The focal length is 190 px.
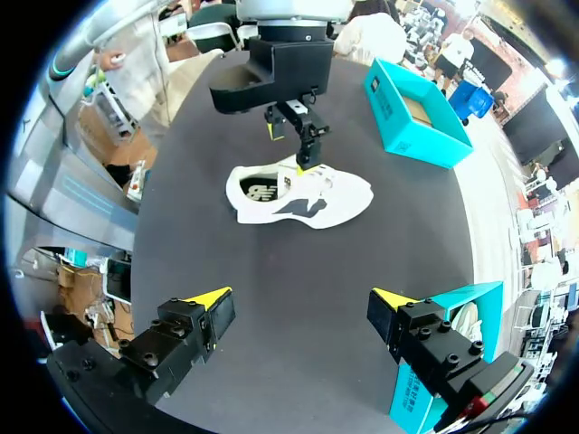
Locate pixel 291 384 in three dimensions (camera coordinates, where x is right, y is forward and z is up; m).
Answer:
(-0.022, 0.292, -0.342)

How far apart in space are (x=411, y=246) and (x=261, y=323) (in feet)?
1.25

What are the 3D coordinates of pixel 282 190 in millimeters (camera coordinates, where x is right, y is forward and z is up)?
(-32, 306, 52)

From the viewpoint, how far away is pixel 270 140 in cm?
44.1

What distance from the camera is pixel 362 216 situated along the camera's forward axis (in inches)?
16.34

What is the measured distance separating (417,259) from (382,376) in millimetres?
305

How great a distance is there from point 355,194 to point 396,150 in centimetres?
24.9

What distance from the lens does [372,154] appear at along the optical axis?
47.2cm

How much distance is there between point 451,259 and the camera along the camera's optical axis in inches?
16.58

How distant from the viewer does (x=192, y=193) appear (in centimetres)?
37.7

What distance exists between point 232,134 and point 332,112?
0.30 m

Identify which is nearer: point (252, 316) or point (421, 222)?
point (252, 316)

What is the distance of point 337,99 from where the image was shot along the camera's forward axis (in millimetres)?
523

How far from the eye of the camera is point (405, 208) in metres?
0.44

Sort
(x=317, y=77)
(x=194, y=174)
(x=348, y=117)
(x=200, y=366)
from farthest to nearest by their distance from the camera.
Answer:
(x=348, y=117) → (x=194, y=174) → (x=200, y=366) → (x=317, y=77)

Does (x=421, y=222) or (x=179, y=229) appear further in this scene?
(x=421, y=222)

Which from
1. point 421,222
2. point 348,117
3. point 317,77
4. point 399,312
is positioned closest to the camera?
point 399,312

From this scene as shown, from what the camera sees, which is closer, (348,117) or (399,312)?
(399,312)

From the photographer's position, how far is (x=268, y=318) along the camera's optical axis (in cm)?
33.1

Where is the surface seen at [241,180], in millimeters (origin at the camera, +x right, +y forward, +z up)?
(-108, 318, 74)

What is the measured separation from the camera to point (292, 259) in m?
0.37

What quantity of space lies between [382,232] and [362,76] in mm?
677

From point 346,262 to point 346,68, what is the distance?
2.599 ft
